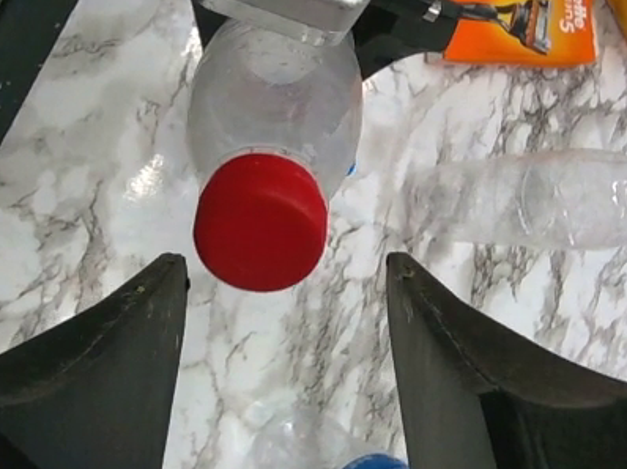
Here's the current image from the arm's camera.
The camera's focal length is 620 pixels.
the red cap camera range: 14 centimetres
the red cap width, estimated: 3 centimetres
